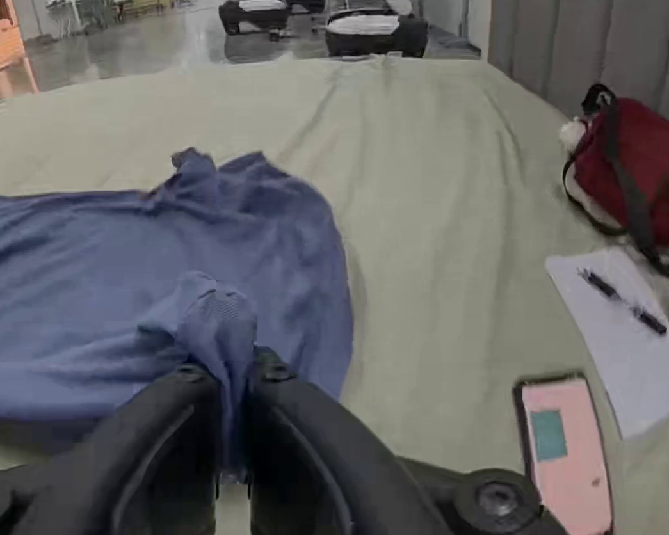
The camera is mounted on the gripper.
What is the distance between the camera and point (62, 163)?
49.0cm
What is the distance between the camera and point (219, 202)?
39.2cm
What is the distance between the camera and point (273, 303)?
31.7cm
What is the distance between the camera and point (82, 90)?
78.6cm
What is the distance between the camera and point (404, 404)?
27.6cm
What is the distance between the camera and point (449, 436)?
25.9cm
